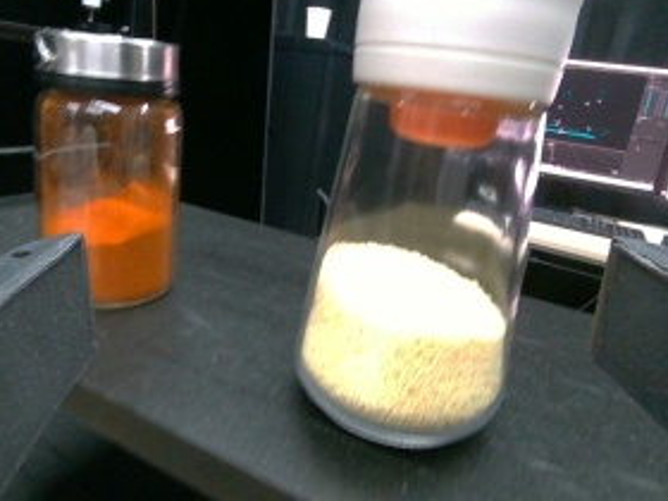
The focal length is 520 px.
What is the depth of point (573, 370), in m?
0.21
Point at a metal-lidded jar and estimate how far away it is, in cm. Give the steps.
Location: (106, 168)
Endpoints: (109, 34), (109, 306)
Apparent size = 306 - 34 = 272 px
Real size: about 10.2 cm
Distance from the camera = focal length * real size / apparent size = 520 * 10.2 / 272 = 19.5 cm
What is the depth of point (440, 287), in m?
0.13
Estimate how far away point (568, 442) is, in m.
0.16
